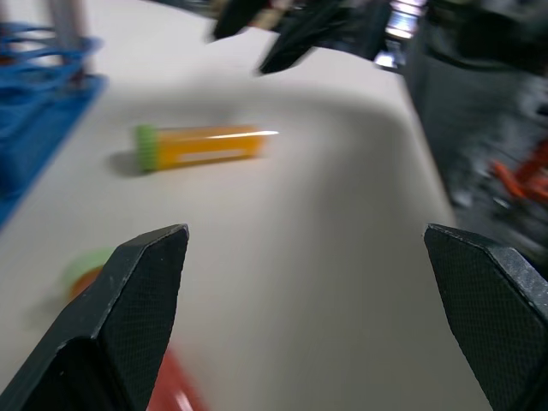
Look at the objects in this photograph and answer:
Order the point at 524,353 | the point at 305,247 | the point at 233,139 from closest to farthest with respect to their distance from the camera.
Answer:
the point at 524,353
the point at 305,247
the point at 233,139

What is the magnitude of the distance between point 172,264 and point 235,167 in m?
0.200

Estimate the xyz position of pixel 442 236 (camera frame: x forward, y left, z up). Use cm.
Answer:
(9.1, -4.6, -0.8)

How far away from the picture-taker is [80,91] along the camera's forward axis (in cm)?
31.5

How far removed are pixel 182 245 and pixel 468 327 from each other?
0.250ft

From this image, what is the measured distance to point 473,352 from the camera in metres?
0.076

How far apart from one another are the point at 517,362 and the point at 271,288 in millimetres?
144

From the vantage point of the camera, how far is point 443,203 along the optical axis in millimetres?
304

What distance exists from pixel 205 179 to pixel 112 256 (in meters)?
0.194

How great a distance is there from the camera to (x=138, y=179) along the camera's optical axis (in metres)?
0.248

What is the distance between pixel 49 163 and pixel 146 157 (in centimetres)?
7.1

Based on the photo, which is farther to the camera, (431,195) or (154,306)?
(431,195)

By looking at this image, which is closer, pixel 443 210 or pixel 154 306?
pixel 154 306

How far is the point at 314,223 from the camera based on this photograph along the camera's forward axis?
9.73 inches

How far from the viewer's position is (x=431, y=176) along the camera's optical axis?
0.338 meters

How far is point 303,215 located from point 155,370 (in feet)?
0.614

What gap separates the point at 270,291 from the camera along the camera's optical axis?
19.6 cm

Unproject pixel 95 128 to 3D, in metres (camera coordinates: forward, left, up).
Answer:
(0.287, 0.154, 0.067)

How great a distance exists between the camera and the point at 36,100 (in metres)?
0.237

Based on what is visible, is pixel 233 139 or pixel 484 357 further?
pixel 233 139

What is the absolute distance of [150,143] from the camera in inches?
9.60

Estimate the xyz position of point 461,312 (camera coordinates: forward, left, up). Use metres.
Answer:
(0.081, -0.045, -0.026)

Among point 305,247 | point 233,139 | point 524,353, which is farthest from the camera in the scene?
point 233,139
